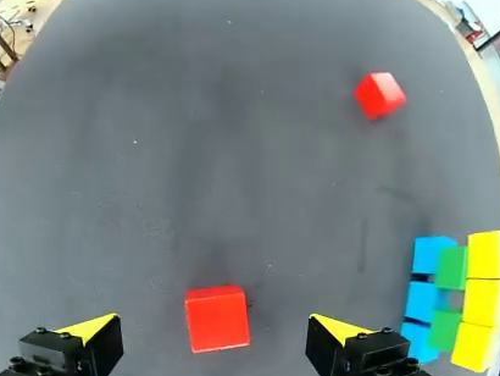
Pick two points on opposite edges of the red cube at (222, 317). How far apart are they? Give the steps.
True span ≈ 3.1 cm
Opposite edges: (187, 322), (248, 314)
Apparent span = sqrt((248 - 187)^2 + (322 - 314)^2) = 62 px
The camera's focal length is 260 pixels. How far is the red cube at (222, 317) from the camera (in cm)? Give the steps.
Distance from the camera = focal length * true span / apparent span = 260 * 3.1 / 62 = 13.0 cm
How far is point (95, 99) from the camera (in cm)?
15.9
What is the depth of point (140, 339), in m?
0.15
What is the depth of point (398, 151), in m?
0.18
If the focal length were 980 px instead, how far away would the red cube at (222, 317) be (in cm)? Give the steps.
Distance from the camera = focal length * true span / apparent span = 980 * 3.1 / 62 = 49.0 cm
